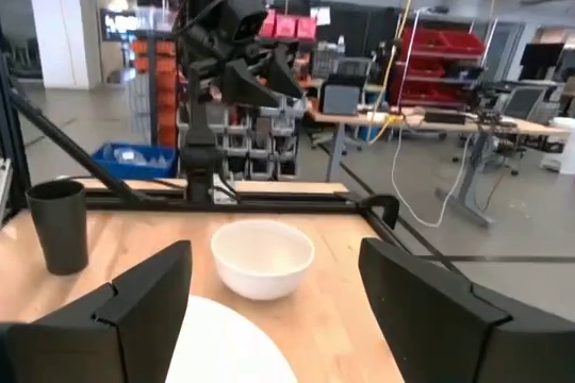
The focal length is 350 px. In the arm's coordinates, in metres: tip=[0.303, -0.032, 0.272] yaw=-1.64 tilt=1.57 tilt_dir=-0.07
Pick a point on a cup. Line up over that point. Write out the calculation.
Cup: at (60, 222)
Spot straight below the gripper: below the picture
Offset right in the picture ≈ -0.251 m
Offset up in the picture ≈ 0.332 m
Picture right, in the arm's axes = (cos(yaw), sin(yaw)) = (cos(-1.64), sin(-1.64)) = (-0.069, -0.998)
Picture up, in the arm's axes = (-sin(yaw), cos(yaw)) = (0.998, -0.069)
Move = offset right × picture right + offset up × picture up = -0.251 × (-0.069, -0.998) + 0.332 × (0.998, -0.069) = (0.349, 0.228) m
Target = tip + move = (0.303, -0.032) + (0.349, 0.228) = (0.652, 0.196) m
Distance to move = √(0.349² + 0.228²) = 0.417 m
Lined up before the move (within 0.02 m)? 0.417 ≥ 0.02, so no
